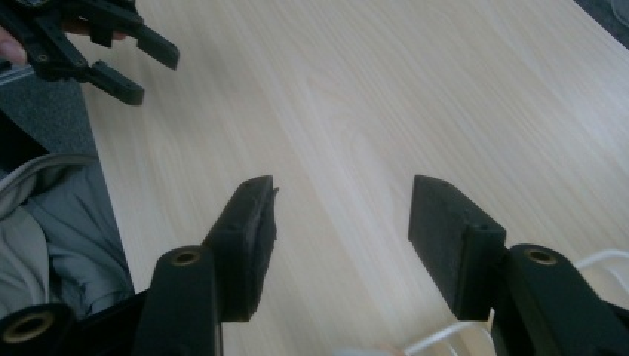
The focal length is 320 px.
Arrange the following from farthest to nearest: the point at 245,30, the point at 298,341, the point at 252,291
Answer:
1. the point at 245,30
2. the point at 298,341
3. the point at 252,291

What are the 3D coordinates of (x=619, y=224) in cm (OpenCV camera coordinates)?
(28.6, 4.4, 30.1)

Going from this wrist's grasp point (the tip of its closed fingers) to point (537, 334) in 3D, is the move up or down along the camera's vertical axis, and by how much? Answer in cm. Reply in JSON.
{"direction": "down", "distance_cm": 1.9}

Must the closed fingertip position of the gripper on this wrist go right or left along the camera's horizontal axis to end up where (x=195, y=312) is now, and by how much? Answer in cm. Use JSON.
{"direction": "left", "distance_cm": 2.7}

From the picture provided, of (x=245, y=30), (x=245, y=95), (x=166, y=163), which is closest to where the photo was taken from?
(x=166, y=163)

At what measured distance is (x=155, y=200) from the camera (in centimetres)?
32.1

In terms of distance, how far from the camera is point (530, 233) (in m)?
0.300

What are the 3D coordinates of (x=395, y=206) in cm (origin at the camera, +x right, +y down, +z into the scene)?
(7.9, 2.8, 31.3)

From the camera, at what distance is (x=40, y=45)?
24.6cm

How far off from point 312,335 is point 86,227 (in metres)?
0.283

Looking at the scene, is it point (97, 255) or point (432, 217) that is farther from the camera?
point (97, 255)

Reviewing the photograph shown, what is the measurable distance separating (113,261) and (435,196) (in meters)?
0.372

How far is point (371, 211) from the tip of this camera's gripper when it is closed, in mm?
206

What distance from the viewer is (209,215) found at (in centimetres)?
31.4

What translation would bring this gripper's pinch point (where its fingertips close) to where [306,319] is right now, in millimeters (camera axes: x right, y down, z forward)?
(-15, 116, 166)

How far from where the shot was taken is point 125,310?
6.1cm

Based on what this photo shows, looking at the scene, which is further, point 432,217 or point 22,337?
point 432,217

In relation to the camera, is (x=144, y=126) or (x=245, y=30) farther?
(x=245, y=30)

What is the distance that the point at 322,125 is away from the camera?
0.348m

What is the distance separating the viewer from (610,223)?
0.988 ft

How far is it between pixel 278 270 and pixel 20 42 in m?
0.267

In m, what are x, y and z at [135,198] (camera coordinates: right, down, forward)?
(-0.179, 0.020, 0.323)

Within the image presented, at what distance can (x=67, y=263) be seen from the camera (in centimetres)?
33.4

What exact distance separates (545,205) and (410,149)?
13.8 cm

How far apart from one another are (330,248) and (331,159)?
0.091 meters

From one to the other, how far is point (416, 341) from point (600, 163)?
26.0cm

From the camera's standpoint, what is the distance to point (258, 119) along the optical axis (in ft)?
1.159
